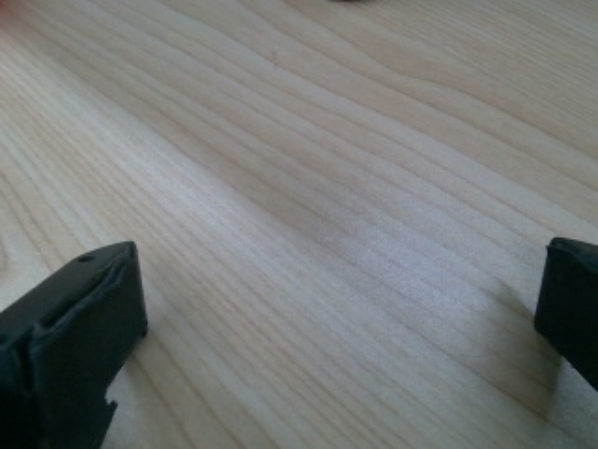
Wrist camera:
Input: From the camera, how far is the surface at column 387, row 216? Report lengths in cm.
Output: 10.8 cm
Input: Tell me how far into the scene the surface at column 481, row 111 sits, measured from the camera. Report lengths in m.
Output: 0.123 m
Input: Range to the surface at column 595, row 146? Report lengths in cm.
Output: 11.6 cm
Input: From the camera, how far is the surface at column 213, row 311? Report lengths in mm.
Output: 98 mm
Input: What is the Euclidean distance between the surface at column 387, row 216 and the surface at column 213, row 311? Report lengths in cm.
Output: 5.1 cm
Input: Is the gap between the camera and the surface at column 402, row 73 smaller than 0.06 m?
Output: no
